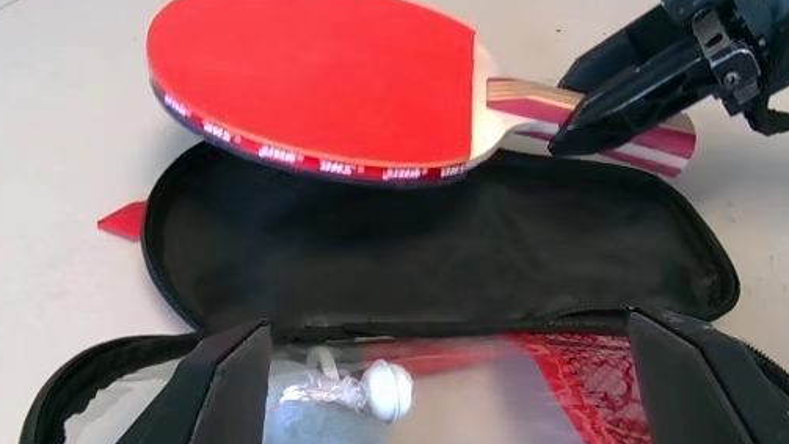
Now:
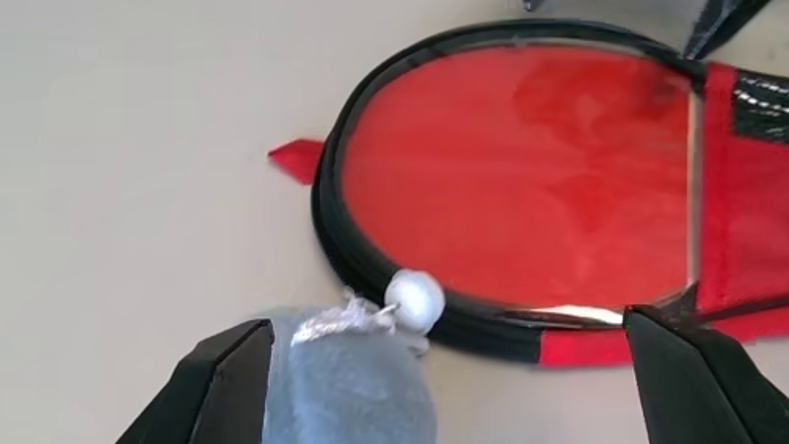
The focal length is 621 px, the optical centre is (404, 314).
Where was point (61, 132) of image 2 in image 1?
[12, 192]
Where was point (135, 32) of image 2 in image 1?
[96, 106]
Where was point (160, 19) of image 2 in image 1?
[122, 98]
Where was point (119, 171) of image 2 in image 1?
[71, 236]
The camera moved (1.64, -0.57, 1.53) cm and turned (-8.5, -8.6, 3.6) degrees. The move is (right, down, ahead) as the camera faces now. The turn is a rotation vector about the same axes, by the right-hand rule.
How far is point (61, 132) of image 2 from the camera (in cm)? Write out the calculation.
Same point in image 1: (12, 192)
Lens distortion: small
Without the rotation = (12, 192) rotated by (8.5, 8.6, -3.6) degrees = (111, 128)
Parallax in x = 111 - 61 = 50 px
Pixels from centre = 111 - 404 = -293 px
Depth = (focal length * move right - pixels from centre * move ahead) / parallax = (621 * 1.64 - (-293) * 1.53) / 50 = (1018.44 - (-448.29)) / 50 = 1466.73 / 50 = 29.3 cm
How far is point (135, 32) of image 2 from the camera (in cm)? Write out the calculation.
Same point in image 1: (96, 106)
Lens distortion: small
Without the rotation = (96, 106) rotated by (8.5, 8.6, -3.6) degrees = (176, 32)
Parallax in x = 176 - 135 = 41 px
Pixels from centre = 176 - 404 = -228 px
Depth = (focal length * move right - pixels from centre * move ahead) / parallax = (621 * 1.64 - (-228) * 1.53) / 41 = (1018.44 - (-348.84)) / 41 = 1367.28 / 41 = 33.3 cm
